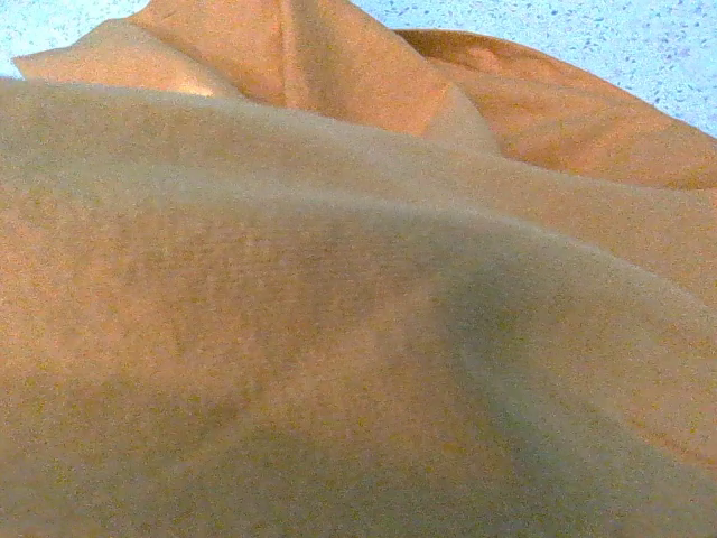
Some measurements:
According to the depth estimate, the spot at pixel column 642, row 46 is 23 cm from the camera.
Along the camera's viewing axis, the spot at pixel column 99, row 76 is 20 cm out.
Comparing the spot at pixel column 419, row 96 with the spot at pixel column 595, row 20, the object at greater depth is the spot at pixel column 595, row 20.
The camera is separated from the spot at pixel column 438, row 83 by 20 cm.
